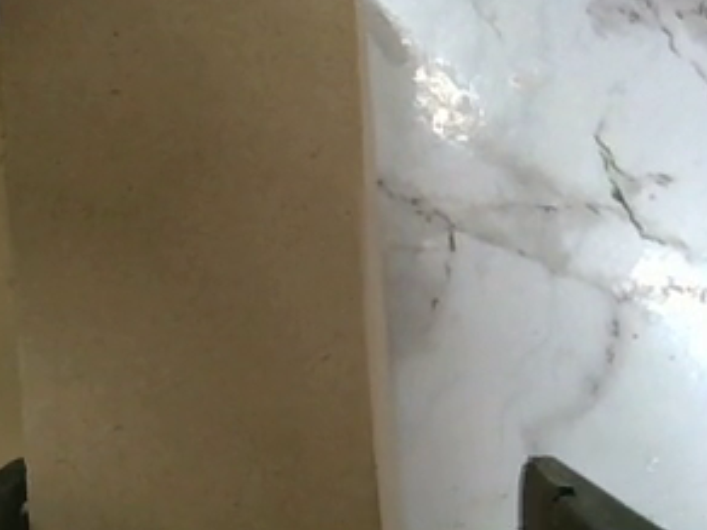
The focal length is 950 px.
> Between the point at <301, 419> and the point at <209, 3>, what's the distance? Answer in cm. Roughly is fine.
6cm.
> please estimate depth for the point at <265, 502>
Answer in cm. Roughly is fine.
13cm.
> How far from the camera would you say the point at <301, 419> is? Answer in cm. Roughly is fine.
13cm.
